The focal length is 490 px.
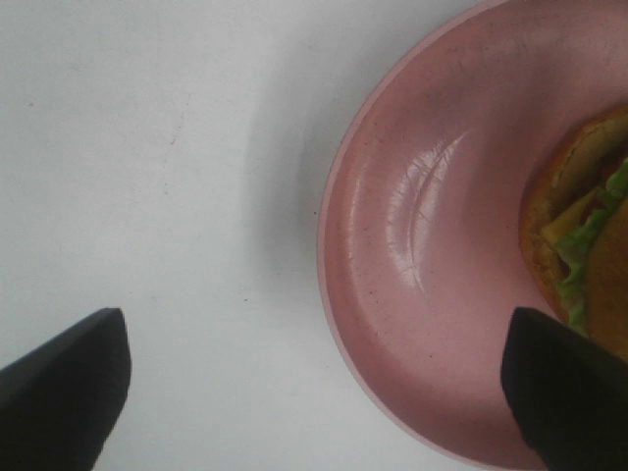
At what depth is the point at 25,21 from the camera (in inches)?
7.75

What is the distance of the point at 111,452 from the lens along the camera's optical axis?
0.761ft

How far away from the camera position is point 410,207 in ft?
0.728

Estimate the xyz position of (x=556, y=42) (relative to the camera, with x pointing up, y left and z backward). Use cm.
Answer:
(6.9, -9.6, -19.6)

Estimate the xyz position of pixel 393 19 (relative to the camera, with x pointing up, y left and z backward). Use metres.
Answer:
(0.083, -0.034, -0.207)

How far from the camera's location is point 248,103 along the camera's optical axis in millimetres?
209

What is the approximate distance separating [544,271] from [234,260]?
13.3 cm

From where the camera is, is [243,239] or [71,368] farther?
[243,239]

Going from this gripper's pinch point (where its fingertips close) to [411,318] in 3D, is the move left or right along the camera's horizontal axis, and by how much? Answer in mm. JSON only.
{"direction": "right", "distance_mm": 46}

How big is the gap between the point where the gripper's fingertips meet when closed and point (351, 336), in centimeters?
10.4

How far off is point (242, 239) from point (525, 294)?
134mm

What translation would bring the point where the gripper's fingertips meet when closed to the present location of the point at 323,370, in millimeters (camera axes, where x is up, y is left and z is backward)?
(-42, -4, -112)

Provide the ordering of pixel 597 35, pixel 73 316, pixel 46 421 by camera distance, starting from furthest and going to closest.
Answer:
pixel 73 316 → pixel 597 35 → pixel 46 421

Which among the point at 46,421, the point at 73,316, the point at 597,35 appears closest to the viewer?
the point at 46,421

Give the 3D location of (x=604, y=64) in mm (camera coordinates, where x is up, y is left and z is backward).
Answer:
(62, -117, -200)

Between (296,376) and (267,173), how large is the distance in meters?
0.097

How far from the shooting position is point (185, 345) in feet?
0.740

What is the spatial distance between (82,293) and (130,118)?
0.263 ft

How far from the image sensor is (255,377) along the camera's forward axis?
0.231 metres

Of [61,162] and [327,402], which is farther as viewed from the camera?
[327,402]

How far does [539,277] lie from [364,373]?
87 mm

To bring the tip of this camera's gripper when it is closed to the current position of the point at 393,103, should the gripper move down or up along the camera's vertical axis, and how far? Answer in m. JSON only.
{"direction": "up", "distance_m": 0.077}

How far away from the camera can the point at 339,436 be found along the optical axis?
23.9 centimetres

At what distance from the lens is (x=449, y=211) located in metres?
0.222

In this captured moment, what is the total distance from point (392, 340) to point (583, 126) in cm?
12.6

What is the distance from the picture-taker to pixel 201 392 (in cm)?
23.0

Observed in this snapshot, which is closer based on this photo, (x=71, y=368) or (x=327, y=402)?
(x=71, y=368)
